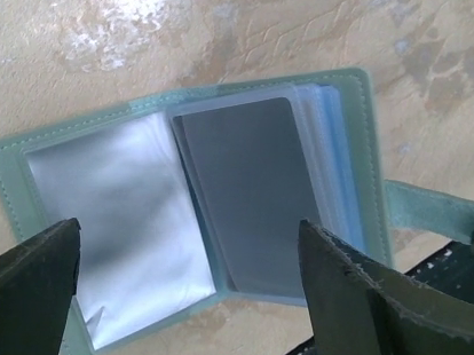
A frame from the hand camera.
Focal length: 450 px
Left or right of the claw is the card holder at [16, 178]?

left

How far are the pincers' tips from the dark grey card?

about 3.4 cm

how far till the fingertips are even with the card holder

about 3.0 cm

